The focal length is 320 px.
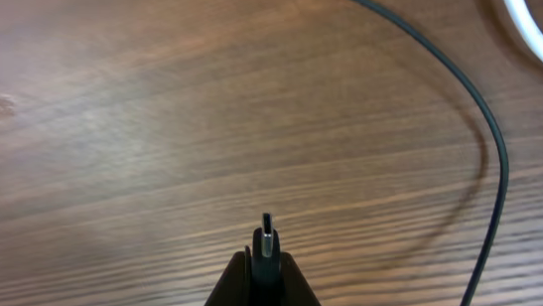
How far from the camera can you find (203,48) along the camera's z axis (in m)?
0.208

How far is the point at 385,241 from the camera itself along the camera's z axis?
20.8 cm

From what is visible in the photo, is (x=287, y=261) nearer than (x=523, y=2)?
Yes

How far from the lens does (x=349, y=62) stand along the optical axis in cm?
19.8

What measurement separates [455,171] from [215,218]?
15.6cm

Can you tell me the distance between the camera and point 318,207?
211 mm

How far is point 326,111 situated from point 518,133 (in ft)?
0.371

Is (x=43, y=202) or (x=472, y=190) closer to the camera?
(x=472, y=190)

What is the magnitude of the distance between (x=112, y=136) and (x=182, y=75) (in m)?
0.067

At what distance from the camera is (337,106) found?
202 mm

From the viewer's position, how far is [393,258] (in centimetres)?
20.9

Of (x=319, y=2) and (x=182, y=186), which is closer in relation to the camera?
(x=319, y=2)

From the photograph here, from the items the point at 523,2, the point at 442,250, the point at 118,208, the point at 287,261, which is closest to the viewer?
the point at 287,261

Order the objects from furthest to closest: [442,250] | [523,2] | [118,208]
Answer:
[118,208] > [442,250] > [523,2]

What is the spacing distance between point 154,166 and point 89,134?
0.174 ft

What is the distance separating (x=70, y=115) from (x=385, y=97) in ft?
0.705

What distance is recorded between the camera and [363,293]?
0.214 meters

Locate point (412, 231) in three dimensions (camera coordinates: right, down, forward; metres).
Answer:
(0.089, 0.050, 0.205)

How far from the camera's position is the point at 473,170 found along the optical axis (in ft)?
0.645

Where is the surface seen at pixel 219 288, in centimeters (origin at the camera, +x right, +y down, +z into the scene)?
(-1.1, 2.9, 7.0)

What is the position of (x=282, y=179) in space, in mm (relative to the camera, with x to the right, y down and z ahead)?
(7, 17, 212)

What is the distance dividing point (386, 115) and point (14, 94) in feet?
0.859

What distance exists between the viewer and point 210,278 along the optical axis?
22.6 centimetres
